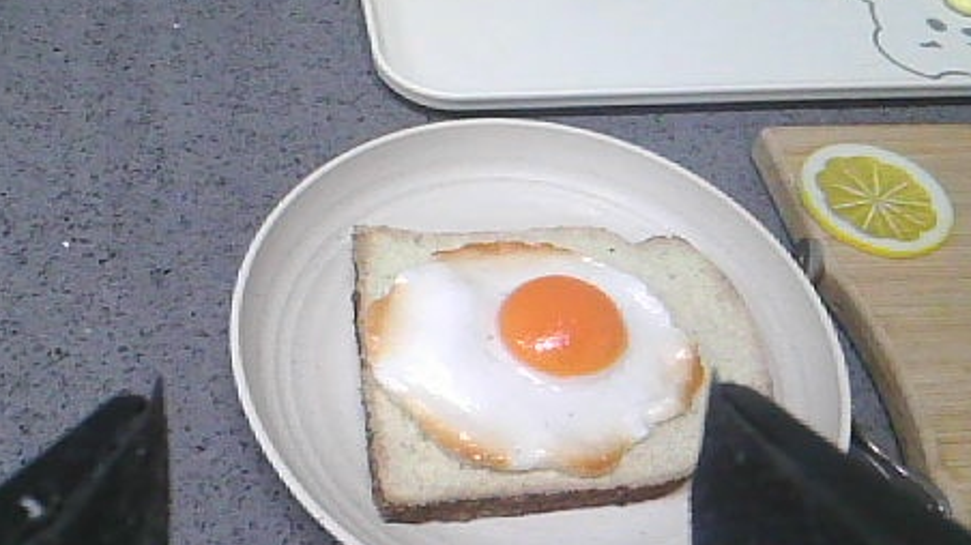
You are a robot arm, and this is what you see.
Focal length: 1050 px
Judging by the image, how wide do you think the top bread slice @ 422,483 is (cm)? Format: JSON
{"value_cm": 13.3}
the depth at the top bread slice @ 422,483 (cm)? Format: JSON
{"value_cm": 30.6}
